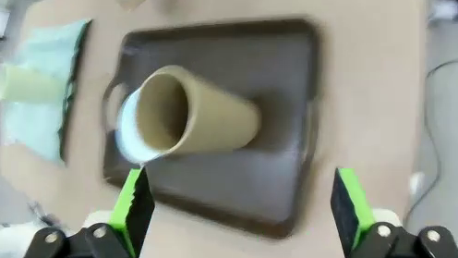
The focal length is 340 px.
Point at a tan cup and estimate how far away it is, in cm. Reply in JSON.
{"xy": [200, 127], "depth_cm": 32.8}
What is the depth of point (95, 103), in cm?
67.6
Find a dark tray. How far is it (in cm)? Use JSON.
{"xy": [246, 188], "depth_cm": 45.2}
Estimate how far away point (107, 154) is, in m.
0.592
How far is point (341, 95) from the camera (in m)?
0.410
